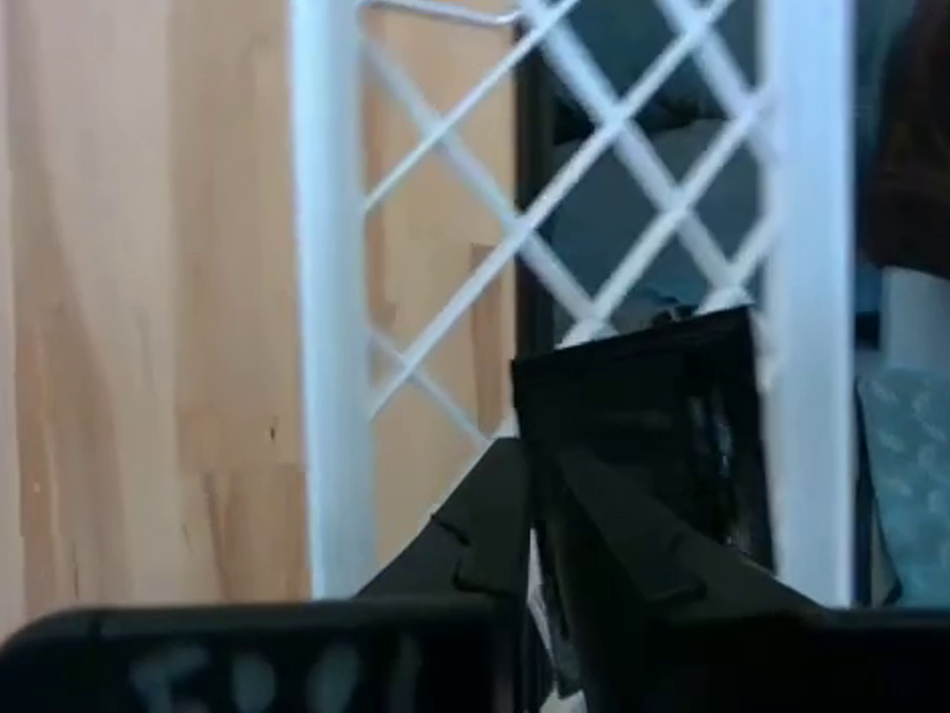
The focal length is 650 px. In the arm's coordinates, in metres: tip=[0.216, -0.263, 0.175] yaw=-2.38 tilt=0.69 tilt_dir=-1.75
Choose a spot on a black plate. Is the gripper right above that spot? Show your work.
Black plate: at (643, 400)
Where the gripper would land: (277, 423)
Gap right in the image ≈ 0.019 m
Gap up in the image ≈ 0.011 m
Image right, in the arm's axes = (cos(yaw), sin(yaw)) = (cos(-2.38), sin(-2.38)) = (-0.724, -0.690)
Image up, in the arm's axes = (-sin(yaw), cos(yaw)) = (0.690, -0.724)
Move = gap right × image right + gap up × image up = 0.019 × (-0.724, -0.690) + 0.011 × (0.690, -0.724) = (-0.006, -0.021) m
Target = tip + move = (0.216, -0.263) + (-0.006, -0.021) = (0.210, -0.284) m
Length of the move = √((-0.006)² + (-0.021)²) = 0.022 m
Lined up (within 0.02 m)? 0.022 ≥ 0.02, so no
